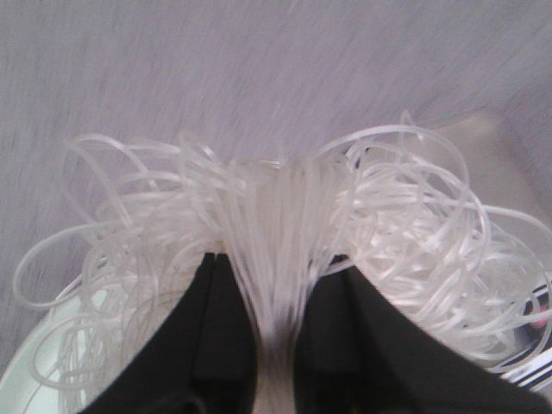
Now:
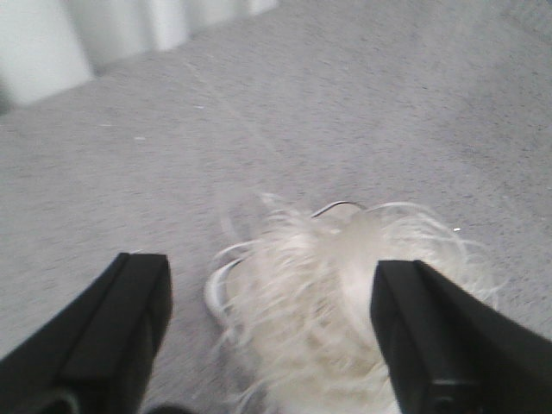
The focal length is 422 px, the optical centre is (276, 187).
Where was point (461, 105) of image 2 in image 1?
out of view
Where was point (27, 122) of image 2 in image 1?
out of view
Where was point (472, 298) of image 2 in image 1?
on the gripper
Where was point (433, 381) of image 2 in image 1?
on the gripper
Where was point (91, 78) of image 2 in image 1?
out of view
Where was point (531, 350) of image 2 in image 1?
on the gripper
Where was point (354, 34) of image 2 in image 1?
out of view
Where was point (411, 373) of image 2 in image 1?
on the gripper
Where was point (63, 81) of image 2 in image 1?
out of view
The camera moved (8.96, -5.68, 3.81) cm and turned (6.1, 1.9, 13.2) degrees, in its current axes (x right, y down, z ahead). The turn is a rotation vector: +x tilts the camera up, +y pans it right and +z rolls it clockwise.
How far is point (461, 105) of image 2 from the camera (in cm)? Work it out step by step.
Same point in image 1: out of view, so can't triangulate
Depth by eye ≈ 46.6 cm
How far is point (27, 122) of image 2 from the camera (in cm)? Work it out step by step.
Same point in image 1: out of view, so can't triangulate
Depth by eye ≈ 39.4 cm
